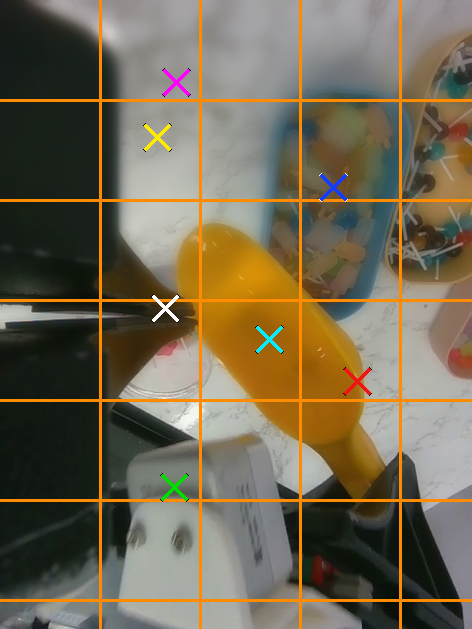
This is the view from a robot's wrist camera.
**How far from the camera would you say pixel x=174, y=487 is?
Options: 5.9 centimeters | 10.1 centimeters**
10.1 centimeters

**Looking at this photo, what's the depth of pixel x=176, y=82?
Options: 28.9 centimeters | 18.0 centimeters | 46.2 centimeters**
28.9 centimeters

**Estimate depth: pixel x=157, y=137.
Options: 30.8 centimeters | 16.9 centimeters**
30.8 centimeters

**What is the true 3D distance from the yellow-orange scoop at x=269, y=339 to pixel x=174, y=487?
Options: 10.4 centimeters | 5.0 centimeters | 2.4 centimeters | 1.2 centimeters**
10.4 centimeters

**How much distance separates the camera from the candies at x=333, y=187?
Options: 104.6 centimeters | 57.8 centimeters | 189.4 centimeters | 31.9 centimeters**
31.9 centimeters

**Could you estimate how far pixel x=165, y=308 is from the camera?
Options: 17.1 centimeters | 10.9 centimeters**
10.9 centimeters

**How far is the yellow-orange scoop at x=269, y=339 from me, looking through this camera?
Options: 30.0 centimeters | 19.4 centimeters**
19.4 centimeters

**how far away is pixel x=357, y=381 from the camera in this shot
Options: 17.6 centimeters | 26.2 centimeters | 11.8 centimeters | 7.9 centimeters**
17.6 centimeters

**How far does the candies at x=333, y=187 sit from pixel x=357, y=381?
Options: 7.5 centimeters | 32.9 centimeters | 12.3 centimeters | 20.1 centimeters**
20.1 centimeters

